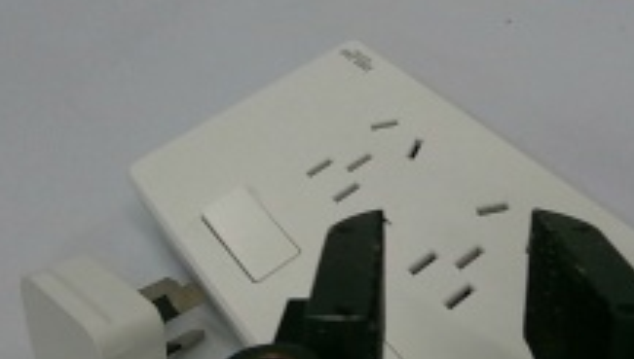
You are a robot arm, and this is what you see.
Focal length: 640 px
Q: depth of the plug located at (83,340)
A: 14.4 cm.
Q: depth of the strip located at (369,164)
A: 17.3 cm.
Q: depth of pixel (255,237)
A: 16.3 cm.
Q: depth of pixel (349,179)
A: 17.1 cm.
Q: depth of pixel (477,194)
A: 15.8 cm.
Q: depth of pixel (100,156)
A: 24.0 cm.
